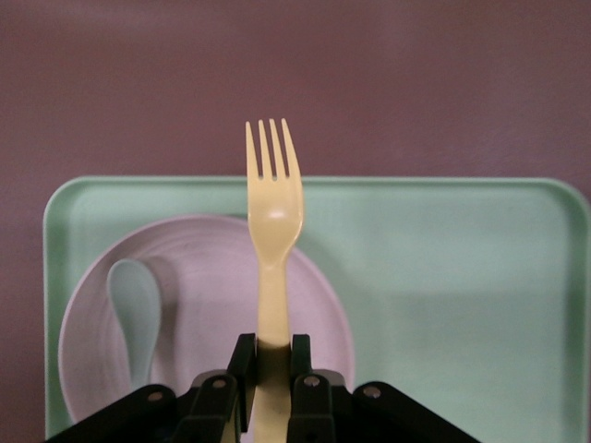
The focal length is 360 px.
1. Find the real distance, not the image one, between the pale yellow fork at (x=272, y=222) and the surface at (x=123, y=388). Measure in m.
Estimated: 0.187 m.
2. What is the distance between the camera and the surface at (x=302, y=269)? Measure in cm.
I'd estimate 24.8 cm.
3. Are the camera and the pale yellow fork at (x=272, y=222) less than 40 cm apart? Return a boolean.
True
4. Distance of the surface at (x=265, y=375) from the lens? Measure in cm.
The camera is 14.0 cm from the surface at (x=265, y=375).
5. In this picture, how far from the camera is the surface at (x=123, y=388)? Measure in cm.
It's 25.2 cm away.
